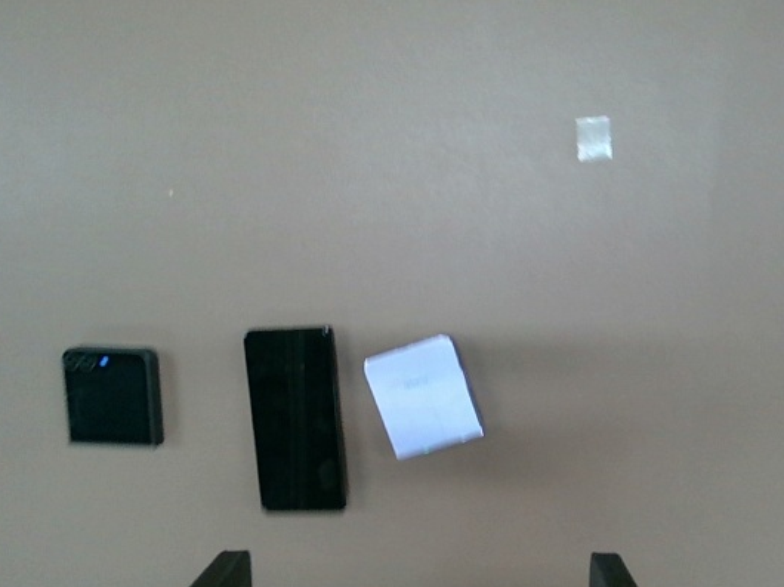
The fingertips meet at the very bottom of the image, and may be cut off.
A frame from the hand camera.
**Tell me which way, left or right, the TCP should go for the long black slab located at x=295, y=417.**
left

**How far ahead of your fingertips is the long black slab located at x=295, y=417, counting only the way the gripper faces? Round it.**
approximately 30 centimeters

